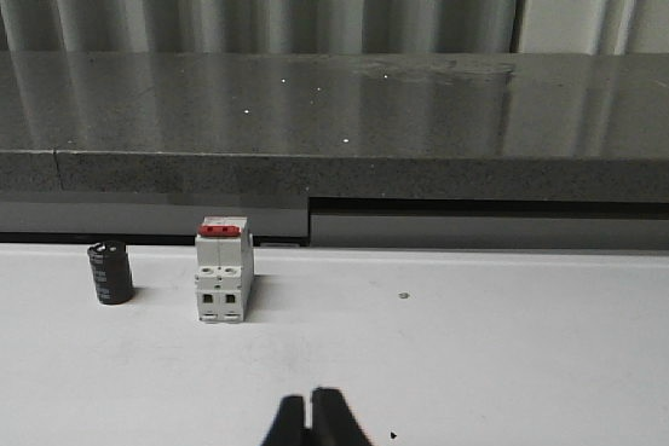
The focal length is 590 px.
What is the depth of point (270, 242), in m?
0.596
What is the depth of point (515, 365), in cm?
41.9
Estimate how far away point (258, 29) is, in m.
1.077
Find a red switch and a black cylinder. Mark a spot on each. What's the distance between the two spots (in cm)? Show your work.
Red switch: pixel (223, 270), depth ≈ 45.6 cm
Black cylinder: pixel (109, 272), depth ≈ 47.9 cm
Offset in the image plane ≈ 9.4 cm
Depth offset = 47.9 − 45.6 = 2.3 cm
Straight-line distance = √(offset in the image plane² + depth offset²) = √(9.4² + 2.3²) = 9.7 cm
